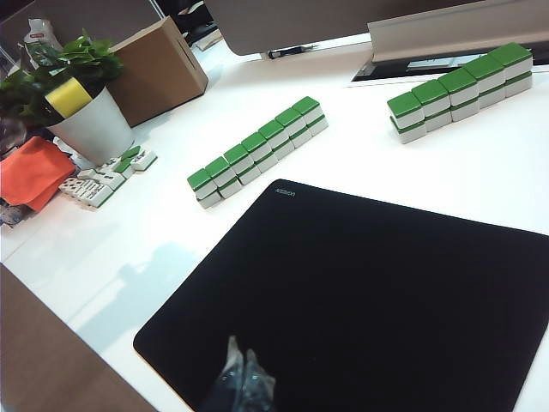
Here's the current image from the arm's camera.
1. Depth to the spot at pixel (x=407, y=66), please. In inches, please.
25.2 in
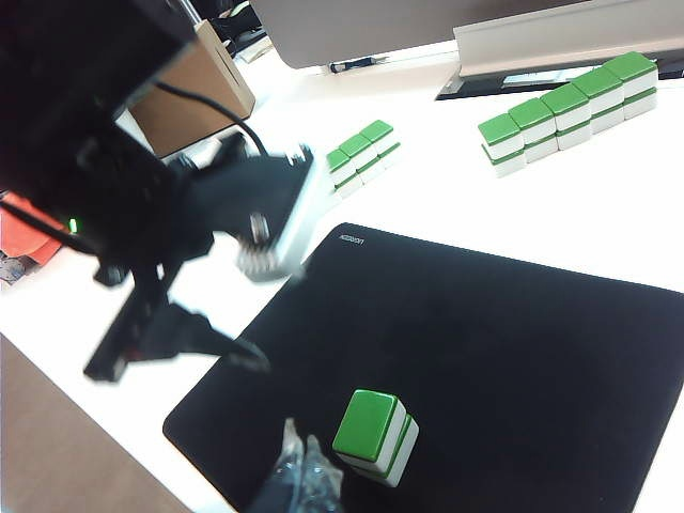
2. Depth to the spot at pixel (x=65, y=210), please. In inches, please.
8.7 in
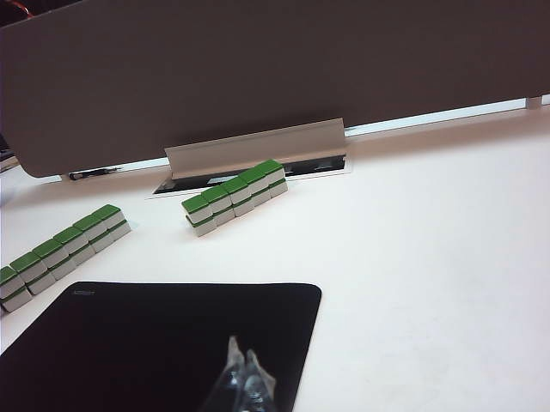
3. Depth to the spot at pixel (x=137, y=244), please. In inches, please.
23.9 in
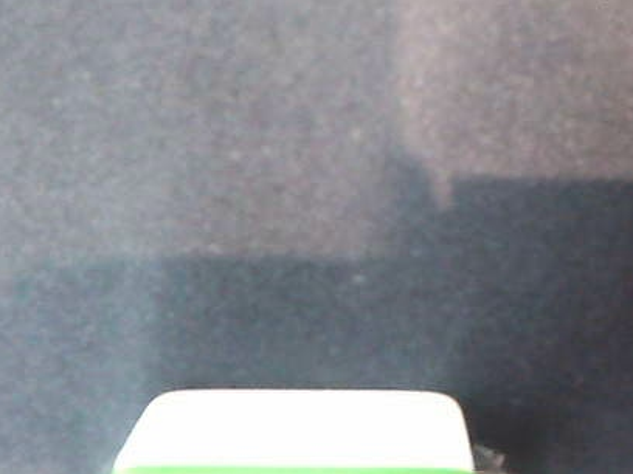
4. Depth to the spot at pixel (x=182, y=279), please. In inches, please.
4.1 in
